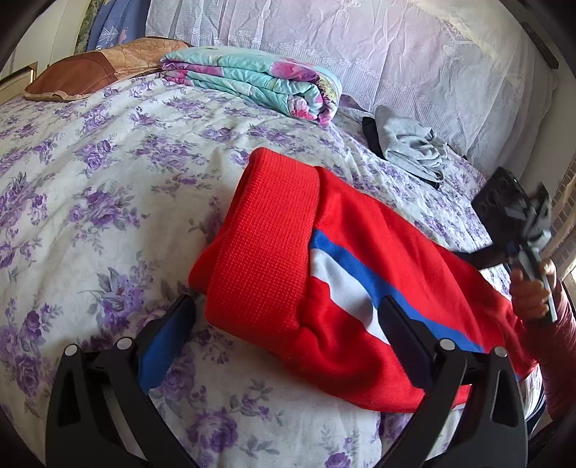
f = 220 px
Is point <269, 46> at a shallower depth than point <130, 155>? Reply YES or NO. NO
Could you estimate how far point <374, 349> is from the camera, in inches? approx. 3.2 inches
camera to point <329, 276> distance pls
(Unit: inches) approx. 3.6 inches
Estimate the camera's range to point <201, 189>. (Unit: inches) approx. 6.1 inches
